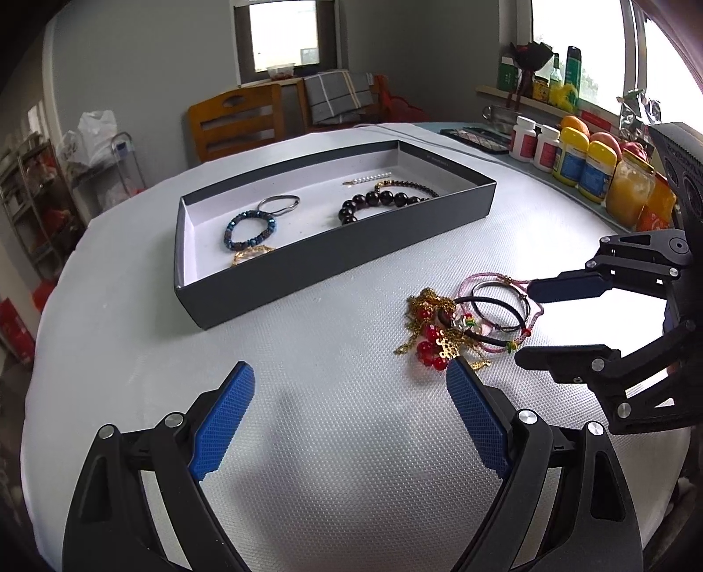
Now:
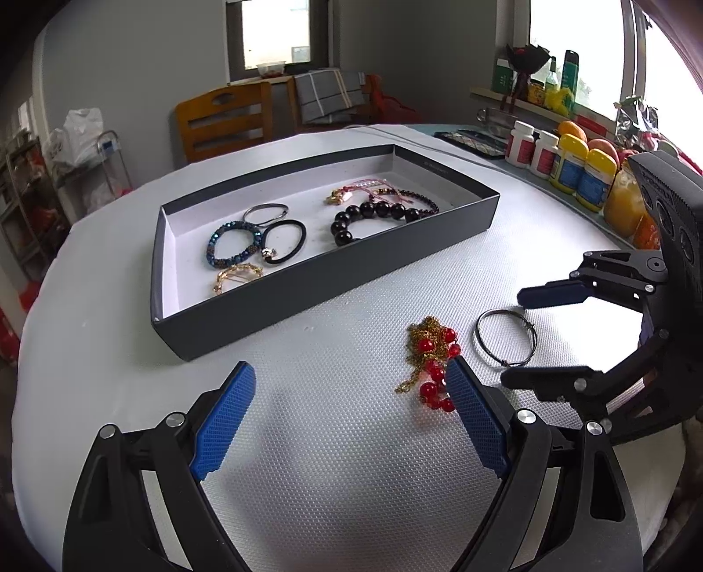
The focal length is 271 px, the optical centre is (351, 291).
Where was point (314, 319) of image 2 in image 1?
[322, 292]
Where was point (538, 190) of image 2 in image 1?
[540, 182]
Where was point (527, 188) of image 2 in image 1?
[528, 181]
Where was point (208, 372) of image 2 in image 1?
[223, 338]
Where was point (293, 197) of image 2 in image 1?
[304, 189]
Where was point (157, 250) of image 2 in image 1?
[179, 232]
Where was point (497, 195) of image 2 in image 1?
[493, 182]
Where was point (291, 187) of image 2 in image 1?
[302, 180]
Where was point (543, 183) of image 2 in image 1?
[546, 176]
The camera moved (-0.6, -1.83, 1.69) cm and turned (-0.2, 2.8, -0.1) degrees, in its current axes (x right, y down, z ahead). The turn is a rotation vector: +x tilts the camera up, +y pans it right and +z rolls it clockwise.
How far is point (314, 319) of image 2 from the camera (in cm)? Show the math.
Same point in image 1: (322, 292)
Lens distortion: small
Corrected for the turn = (322, 292) rotated by (0.2, -2.8, 0.1) degrees = (309, 291)
Shift in y = 291 - 319 = -28 px
Pixels from centre = 291 - 291 = 0 px
Depth = (focal length * move down - pixels from centre * move ahead) / shift = (271 * (-1.83) - 0 * 1.69) / (-28) = (-495.93 - 0) / (-28) = -495.93 / (-28) = 17.7 cm
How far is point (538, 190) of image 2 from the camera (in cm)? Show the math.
Same point in image 1: (540, 182)
Lens distortion: too large to triangulate
Depth by eye ~ 34.9 cm
